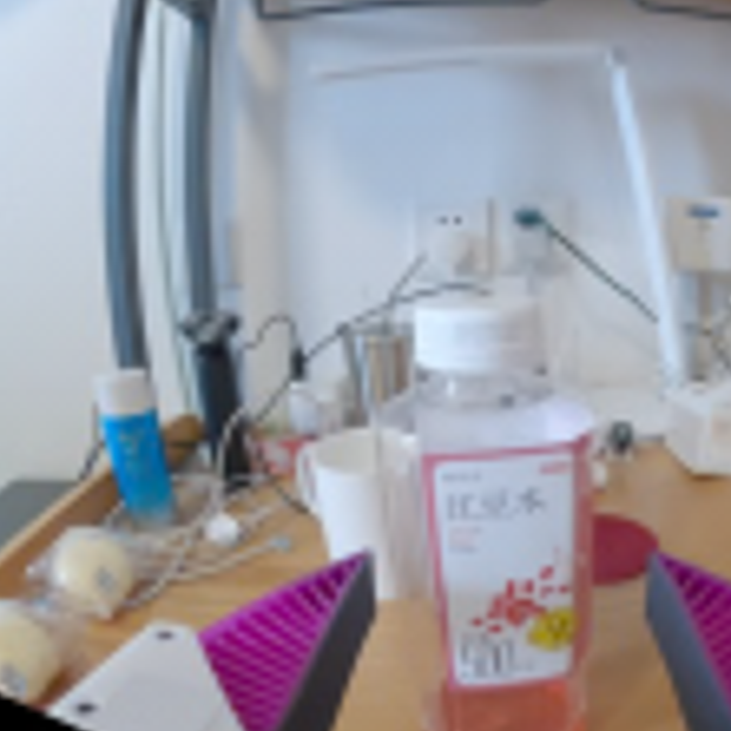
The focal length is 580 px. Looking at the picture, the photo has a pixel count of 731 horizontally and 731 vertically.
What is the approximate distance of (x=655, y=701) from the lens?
0.685ft

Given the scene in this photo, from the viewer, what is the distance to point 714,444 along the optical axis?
0.398 metres

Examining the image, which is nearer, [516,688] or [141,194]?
[516,688]

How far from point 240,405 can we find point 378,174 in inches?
11.54

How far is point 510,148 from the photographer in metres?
0.582

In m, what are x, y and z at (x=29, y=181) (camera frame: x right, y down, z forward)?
(-0.502, -0.244, 0.686)

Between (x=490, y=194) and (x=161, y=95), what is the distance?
409mm

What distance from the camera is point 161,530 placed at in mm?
417

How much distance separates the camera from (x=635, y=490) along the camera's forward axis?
1.368 feet

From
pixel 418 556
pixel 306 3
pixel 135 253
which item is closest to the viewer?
pixel 418 556

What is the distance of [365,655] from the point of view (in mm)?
282

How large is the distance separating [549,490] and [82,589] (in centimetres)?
28.9

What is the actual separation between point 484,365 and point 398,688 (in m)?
0.186

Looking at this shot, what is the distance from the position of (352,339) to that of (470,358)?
0.357 metres

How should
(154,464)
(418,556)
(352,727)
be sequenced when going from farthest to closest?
1. (154,464)
2. (352,727)
3. (418,556)

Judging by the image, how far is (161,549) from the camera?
387 mm

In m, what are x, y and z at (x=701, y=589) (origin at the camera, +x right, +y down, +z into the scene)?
(0.076, 0.055, 0.113)

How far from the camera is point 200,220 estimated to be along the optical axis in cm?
61.3

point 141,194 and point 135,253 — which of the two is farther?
point 141,194

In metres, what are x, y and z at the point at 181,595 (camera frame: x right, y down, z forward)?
(-0.128, 0.149, 0.344)

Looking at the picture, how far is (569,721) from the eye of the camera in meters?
0.183

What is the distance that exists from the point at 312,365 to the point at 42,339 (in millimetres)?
424
